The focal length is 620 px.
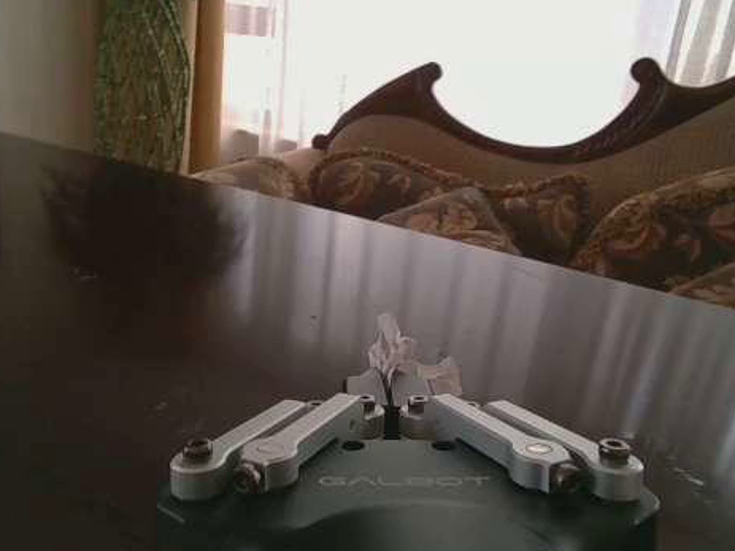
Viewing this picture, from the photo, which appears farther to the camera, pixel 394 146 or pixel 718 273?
pixel 394 146

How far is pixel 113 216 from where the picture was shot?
19.86 inches

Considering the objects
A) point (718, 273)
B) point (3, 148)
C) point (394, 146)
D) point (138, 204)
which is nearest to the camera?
point (138, 204)

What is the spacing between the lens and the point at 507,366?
348 millimetres

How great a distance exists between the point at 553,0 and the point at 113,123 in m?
1.56

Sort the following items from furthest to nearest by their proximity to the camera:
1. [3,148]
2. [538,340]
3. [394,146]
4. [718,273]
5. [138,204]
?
[394,146] > [718,273] > [3,148] > [138,204] > [538,340]

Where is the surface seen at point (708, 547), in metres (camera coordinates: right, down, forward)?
(0.129, 0.103, 0.241)

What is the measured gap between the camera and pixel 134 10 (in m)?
1.91

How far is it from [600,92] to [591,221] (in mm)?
843

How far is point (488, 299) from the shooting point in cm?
43.2

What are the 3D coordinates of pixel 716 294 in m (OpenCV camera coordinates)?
(0.667, 0.035, 1.198)

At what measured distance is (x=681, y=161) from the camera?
150.3cm

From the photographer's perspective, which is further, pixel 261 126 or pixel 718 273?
pixel 261 126

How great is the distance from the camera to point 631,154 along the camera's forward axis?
1578 millimetres

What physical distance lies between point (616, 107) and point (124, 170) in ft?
6.16

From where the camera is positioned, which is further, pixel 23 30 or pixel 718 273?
pixel 23 30

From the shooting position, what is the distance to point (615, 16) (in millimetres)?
2019

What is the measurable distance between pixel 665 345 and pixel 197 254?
1.058 feet

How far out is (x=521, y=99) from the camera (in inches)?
87.07

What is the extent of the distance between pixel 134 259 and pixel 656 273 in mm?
1184

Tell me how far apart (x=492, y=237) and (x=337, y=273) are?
3.296ft

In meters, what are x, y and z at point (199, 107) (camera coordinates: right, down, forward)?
(-0.737, -0.739, 2.669)

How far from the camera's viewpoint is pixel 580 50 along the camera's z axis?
2.09 m
